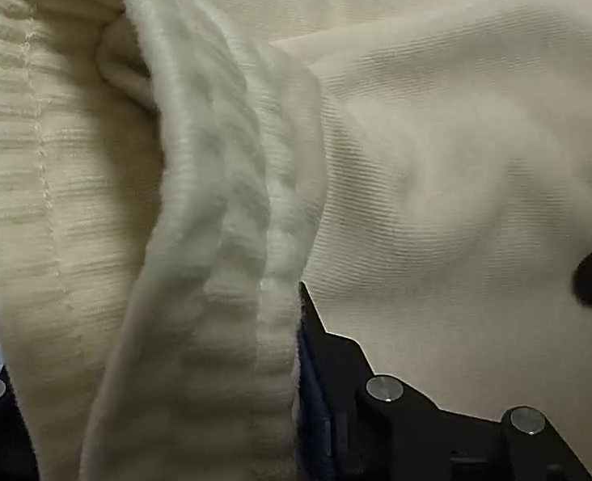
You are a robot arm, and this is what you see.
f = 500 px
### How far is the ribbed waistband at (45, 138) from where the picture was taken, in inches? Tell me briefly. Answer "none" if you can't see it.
About 3.1 inches.

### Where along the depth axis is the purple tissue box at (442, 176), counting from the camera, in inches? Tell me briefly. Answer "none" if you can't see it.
none

